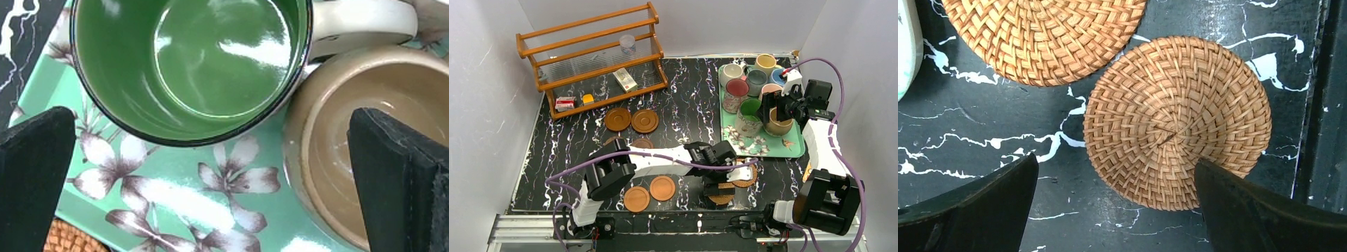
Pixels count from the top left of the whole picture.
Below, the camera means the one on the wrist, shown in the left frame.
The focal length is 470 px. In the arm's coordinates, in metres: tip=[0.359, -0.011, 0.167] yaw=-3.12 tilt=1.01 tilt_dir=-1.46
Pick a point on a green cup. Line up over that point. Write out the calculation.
Green cup: at (191, 23)
Where the gripper would land: (247, 119)
Gap right in the image ≈ -0.035 m
Gap up in the image ≈ 0.059 m
Image right, in the arm's axes = (cos(yaw), sin(yaw)) = (cos(-3.12), sin(-3.12)) = (-1.000, -0.022)
Image up, in the arm's axes = (-sin(yaw), cos(yaw)) = (0.022, -1.000)
Move = gap right · image right + gap up · image up = -0.035 · (-1.000, -0.022) + 0.059 · (0.022, -1.000) = (0.036, -0.058) m
New position = tip + move = (0.359, -0.011) + (0.036, -0.058) = (0.395, -0.069) m
Distance to move = √(0.036² + (-0.058)²) = 0.068 m
Lined up before moving (within 0.02 m)? 0.068 ≥ 0.02, so no
